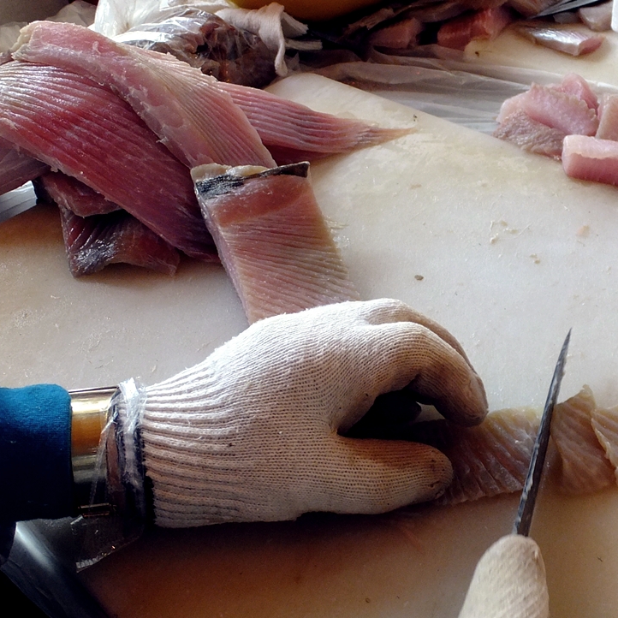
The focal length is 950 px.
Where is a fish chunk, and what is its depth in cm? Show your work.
Position in the image: (153, 93)
Edges: (28, 26), (274, 163)
Apparent size = √((274 − 28)² + (163 − 26)²) = 282 px
Actual size ≈ 20.9 cm
Depth = focal length × actual size / apparent size = 950 × 20.9 / 282 = 70.4 cm
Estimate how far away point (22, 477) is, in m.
0.468
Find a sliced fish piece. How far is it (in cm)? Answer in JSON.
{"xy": [67, 139], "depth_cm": 68.6}
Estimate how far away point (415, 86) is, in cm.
89.4
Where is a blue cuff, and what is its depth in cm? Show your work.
Position in the image: (22, 454)
Edges: (18, 520), (27, 387)
Apparent size = √((27 − 18)² + (520 − 387)²) = 133 px
Actual size ≈ 6.6 cm
Depth = focal length × actual size / apparent size = 950 × 6.6 / 133 = 47.1 cm
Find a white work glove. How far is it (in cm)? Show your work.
Position in the image: (301, 418)
Edges: (147, 466), (472, 368)
Apparent size = √((472 − 147)² + (466 − 368)²) = 339 px
Actual size ≈ 17.8 cm
Depth = focal length × actual size / apparent size = 950 × 17.8 / 339 = 49.9 cm
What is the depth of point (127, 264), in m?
0.699
